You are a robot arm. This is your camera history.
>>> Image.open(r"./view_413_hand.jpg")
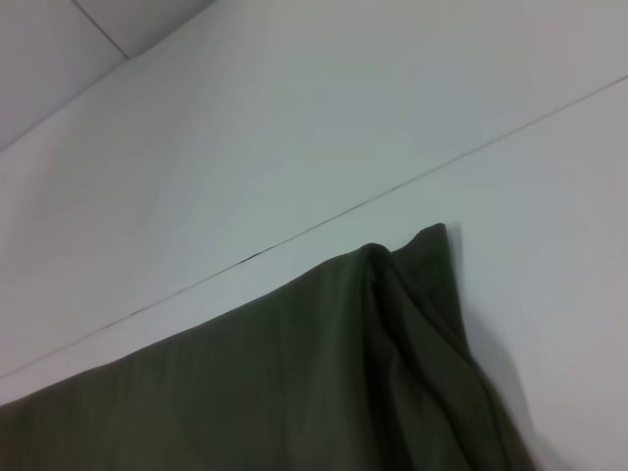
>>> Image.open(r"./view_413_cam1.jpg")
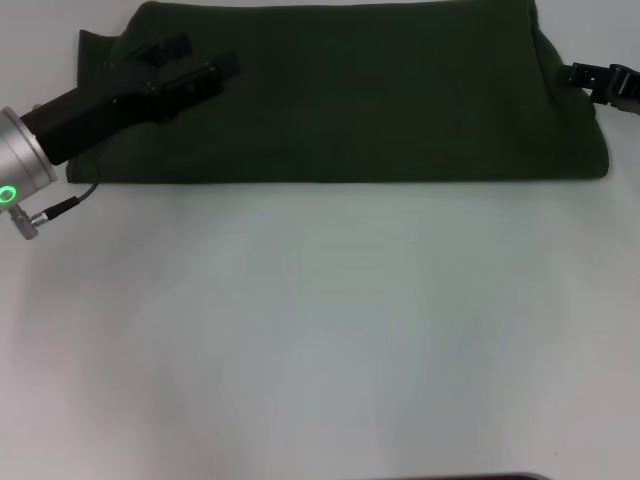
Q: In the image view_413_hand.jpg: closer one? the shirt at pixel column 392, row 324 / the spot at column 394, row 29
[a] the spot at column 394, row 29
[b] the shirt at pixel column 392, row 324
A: [b] the shirt at pixel column 392, row 324
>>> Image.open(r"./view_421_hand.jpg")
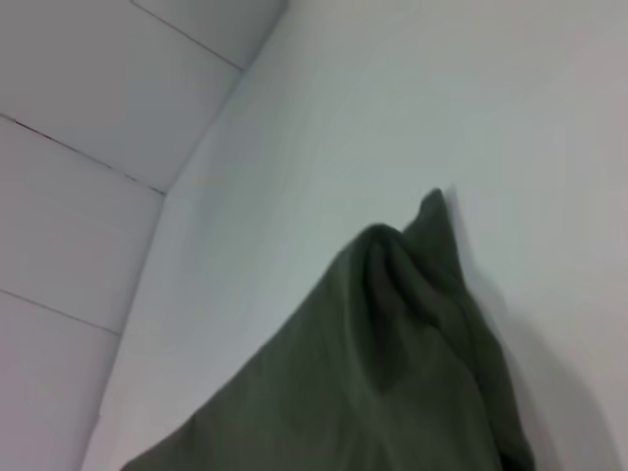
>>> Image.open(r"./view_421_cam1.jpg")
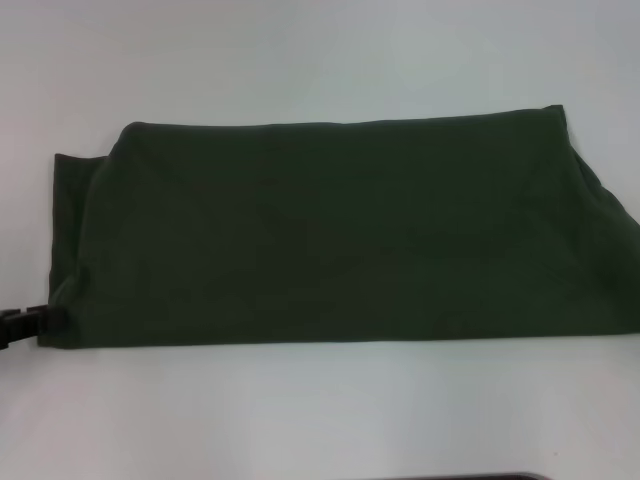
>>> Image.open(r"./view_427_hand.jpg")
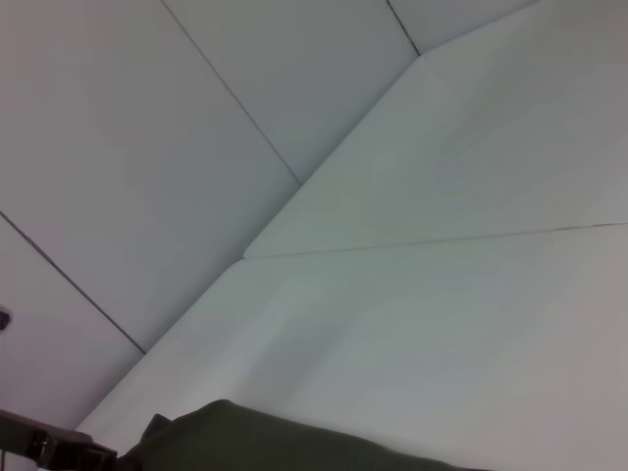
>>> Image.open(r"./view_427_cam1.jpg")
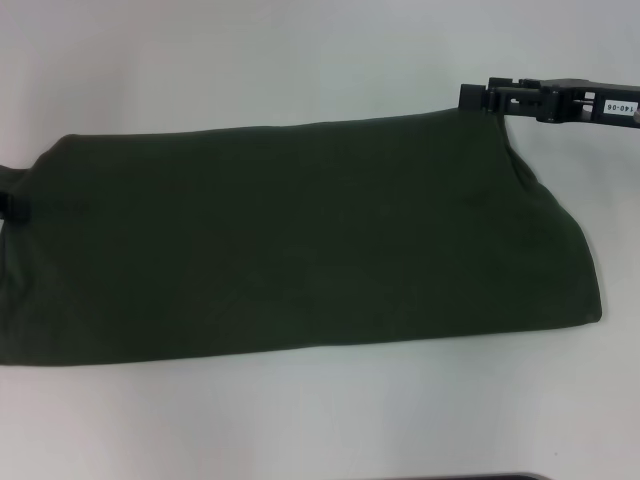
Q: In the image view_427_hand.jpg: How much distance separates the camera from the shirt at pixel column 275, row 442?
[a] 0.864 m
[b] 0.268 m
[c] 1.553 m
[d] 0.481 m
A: [d] 0.481 m
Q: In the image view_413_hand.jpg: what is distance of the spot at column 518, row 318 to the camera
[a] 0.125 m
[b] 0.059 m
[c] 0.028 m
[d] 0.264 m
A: [d] 0.264 m
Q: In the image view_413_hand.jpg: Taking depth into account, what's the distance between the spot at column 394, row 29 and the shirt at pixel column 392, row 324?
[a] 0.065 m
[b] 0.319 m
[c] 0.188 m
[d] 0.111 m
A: [b] 0.319 m
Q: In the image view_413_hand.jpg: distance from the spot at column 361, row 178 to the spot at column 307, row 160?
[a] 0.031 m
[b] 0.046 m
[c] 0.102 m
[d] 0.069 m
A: [d] 0.069 m
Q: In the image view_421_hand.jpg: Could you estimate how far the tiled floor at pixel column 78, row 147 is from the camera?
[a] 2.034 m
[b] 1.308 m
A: [b] 1.308 m
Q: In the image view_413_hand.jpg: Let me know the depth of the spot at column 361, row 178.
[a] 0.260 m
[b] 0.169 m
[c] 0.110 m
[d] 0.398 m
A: [d] 0.398 m
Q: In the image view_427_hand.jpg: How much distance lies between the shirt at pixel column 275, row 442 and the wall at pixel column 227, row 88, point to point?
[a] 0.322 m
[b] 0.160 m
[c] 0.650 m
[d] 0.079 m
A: [c] 0.650 m
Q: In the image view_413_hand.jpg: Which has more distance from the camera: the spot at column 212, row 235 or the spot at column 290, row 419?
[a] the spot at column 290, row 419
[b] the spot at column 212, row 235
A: [b] the spot at column 212, row 235
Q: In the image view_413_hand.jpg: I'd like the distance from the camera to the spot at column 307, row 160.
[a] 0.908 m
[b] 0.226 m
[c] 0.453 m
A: [c] 0.453 m
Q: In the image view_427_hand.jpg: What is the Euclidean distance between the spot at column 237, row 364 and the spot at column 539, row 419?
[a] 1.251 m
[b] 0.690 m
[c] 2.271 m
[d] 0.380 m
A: [d] 0.380 m
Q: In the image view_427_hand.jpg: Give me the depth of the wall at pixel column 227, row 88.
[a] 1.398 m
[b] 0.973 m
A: [b] 0.973 m
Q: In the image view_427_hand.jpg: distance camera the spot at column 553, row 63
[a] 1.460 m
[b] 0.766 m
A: [b] 0.766 m
